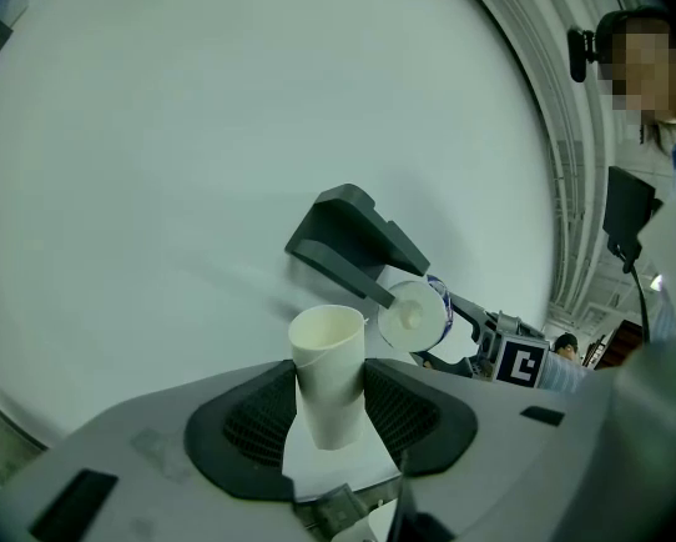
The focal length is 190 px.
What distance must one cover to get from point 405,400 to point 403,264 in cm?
22.5

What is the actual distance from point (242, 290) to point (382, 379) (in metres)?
0.227

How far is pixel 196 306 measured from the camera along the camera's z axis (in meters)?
0.218

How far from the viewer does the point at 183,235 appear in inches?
7.61

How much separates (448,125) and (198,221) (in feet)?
1.749

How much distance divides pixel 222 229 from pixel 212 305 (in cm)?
10.6

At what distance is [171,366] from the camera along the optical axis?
21.3 cm

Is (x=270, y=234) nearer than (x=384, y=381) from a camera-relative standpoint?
No

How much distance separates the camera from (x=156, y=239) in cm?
17.8

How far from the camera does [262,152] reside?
21.2 centimetres

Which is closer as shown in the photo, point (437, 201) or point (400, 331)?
point (400, 331)

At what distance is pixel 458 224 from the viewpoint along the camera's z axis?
0.419 meters

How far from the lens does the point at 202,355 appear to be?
0.234 m

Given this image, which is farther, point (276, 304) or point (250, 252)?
point (276, 304)

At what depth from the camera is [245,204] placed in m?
0.219

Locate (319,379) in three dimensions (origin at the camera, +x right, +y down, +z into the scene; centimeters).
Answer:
(-0.8, 5.1, 8.2)

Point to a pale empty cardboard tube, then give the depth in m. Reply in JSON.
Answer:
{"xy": [328, 372], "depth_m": 0.080}

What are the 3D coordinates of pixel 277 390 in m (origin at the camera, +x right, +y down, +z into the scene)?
(-0.026, 0.052, 0.071)
